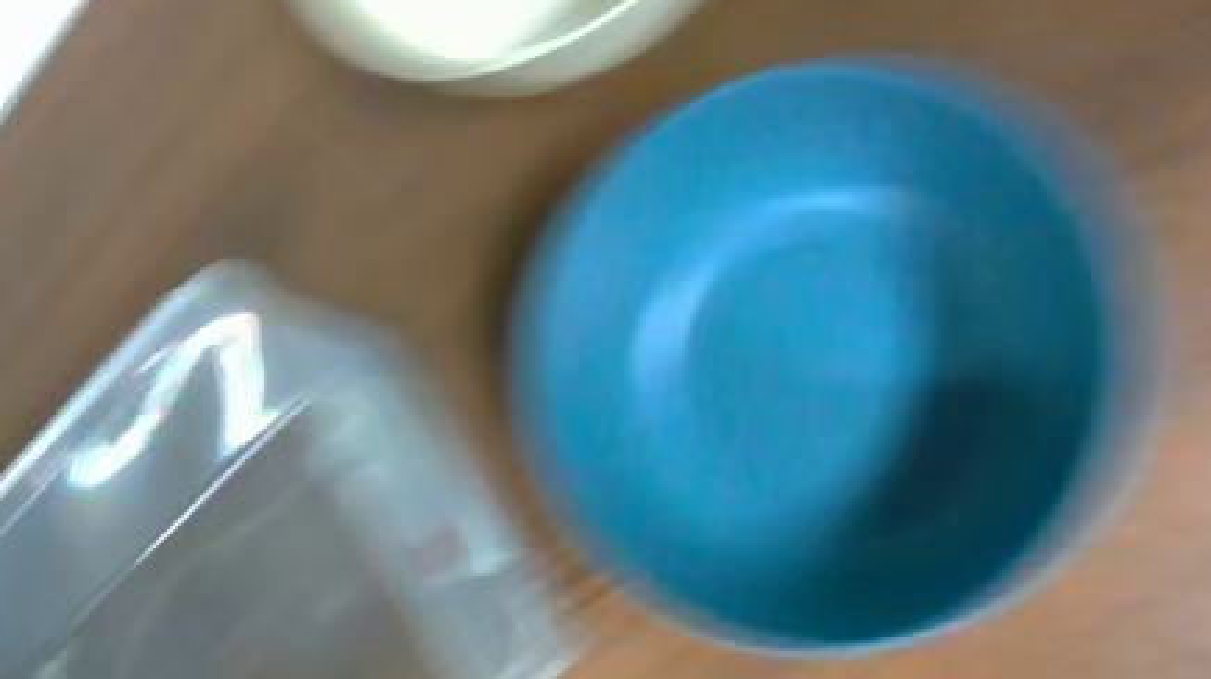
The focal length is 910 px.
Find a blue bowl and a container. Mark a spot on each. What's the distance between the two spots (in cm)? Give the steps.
Blue bowl: pixel (825, 379), depth: about 31.5 cm
Container: pixel (238, 560), depth: about 42.4 cm
Gap in the image plane: about 25.5 cm
Depth gap = 42.4 - 31.5 = 10.9 cm
Distance = sqrt(gap in the image plane^2 + depth gap^2) = sqrt(25.5^2 + 10.9^2) = 27.7 cm
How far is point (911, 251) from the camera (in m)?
0.305
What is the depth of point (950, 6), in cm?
30.3
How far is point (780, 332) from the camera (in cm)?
32.2
